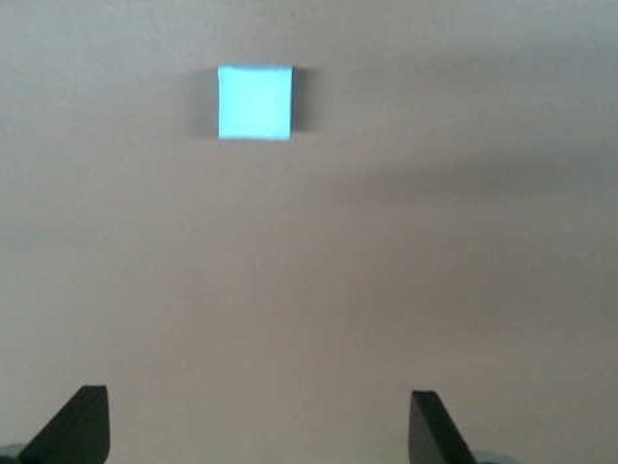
**Question:** Check if the spot at column 271, row 173 is closer to camera than the spot at column 74, row 456. Return JSON.
**Answer:** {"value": false}

**Question:** Need to know how much deeper the spot at column 197, row 432 is than the spot at column 1, row 29. [inches] Return JSON.
**Answer:** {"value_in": 6.4}

**Question:** how far is the spot at column 74, row 456 from the spot at column 605, row 385 in real life
[inches] Return JSON.
**Answer:** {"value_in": 25.3}

